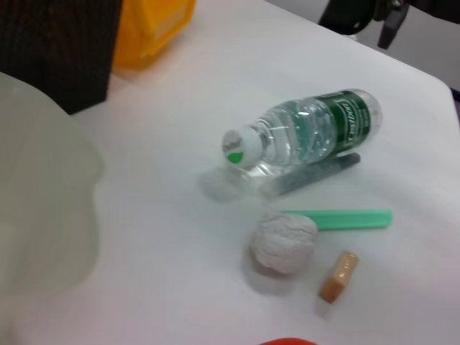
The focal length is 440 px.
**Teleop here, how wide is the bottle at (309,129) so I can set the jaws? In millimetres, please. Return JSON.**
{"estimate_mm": 56}

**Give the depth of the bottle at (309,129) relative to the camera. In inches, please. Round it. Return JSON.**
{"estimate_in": 15}

